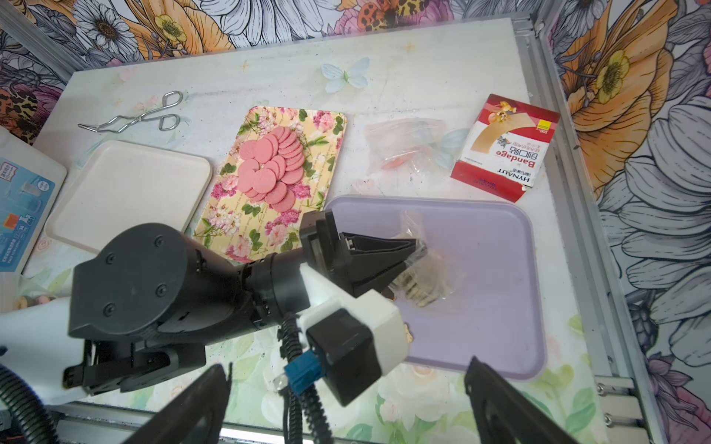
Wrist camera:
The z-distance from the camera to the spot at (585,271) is 35.2cm.
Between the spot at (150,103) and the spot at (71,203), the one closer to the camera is the spot at (71,203).
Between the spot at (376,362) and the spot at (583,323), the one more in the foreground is the spot at (376,362).
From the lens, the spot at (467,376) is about 9.5cm away.
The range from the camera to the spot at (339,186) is 42.8cm.
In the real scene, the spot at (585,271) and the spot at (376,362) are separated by 39.6cm, point to point.
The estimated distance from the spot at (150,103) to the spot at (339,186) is 50.4cm.
